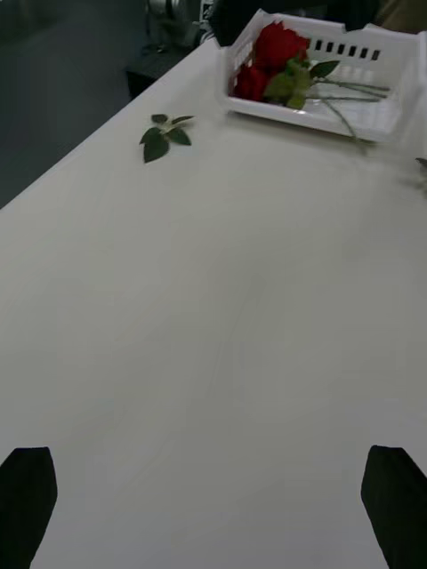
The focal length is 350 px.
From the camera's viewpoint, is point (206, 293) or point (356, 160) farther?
point (356, 160)

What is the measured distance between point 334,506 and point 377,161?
0.568 metres

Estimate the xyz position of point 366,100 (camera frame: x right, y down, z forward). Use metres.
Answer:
(0.338, -0.402, 0.752)

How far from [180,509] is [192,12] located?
2.384 meters

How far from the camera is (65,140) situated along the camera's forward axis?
2.144 metres

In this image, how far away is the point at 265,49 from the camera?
0.676 metres

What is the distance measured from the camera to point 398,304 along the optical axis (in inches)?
17.55

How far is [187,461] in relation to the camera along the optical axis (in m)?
0.332

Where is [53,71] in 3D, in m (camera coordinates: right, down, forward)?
(-1.217, -1.651, 2.662)

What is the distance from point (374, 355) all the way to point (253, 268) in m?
0.183

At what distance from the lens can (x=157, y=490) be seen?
31.7cm

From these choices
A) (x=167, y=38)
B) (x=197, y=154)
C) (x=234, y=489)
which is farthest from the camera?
(x=167, y=38)

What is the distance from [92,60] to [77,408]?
10.563ft

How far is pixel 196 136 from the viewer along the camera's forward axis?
0.667 metres

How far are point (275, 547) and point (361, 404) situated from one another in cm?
16.1

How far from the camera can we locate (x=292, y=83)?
0.666 m

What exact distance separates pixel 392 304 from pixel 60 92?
2788 millimetres

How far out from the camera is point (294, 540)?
297mm

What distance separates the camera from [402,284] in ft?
1.528

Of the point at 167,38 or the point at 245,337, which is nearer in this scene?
the point at 245,337

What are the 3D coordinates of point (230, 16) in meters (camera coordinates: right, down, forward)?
(0.012, -0.171, 0.219)

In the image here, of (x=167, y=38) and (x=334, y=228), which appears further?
(x=167, y=38)

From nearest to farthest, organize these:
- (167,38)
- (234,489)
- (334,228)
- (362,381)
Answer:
1. (234,489)
2. (362,381)
3. (334,228)
4. (167,38)
